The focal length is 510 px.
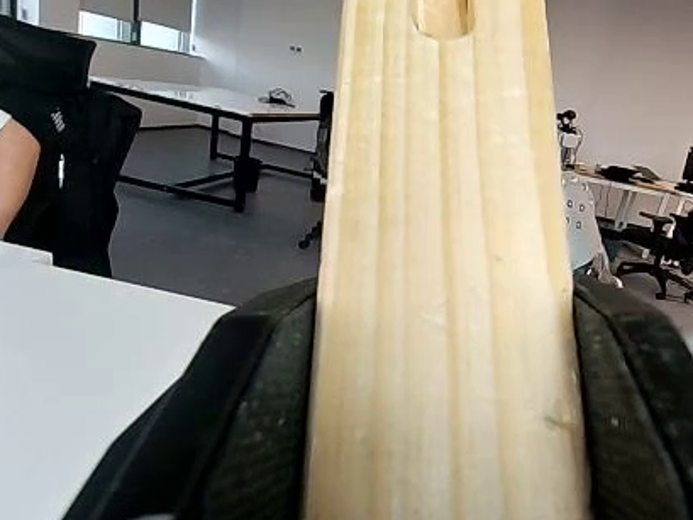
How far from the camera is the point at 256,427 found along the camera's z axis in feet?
0.21

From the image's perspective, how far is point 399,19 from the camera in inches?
3.75

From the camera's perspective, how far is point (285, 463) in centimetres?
7.1

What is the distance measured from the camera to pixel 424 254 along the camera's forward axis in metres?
0.08

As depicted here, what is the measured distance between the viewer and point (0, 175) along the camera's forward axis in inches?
42.22

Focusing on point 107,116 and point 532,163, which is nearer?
point 532,163

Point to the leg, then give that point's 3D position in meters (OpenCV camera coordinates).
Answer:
[448,322], at (0.016, 0.010, 0.077)

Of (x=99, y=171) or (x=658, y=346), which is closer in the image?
(x=658, y=346)

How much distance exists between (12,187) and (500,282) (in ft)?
3.94

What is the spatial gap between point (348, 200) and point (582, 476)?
5.5 centimetres

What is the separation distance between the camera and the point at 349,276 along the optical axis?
0.08 metres

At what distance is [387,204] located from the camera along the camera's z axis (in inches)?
3.39

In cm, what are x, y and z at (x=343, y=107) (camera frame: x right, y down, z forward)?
(0.0, -2.8, 9.5)

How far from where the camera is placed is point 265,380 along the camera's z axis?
6.8cm

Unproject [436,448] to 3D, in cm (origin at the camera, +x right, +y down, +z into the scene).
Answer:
(1.3, 2.6, 7.1)

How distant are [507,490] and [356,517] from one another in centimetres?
2.1

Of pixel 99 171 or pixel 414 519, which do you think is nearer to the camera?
pixel 414 519

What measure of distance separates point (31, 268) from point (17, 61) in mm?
804
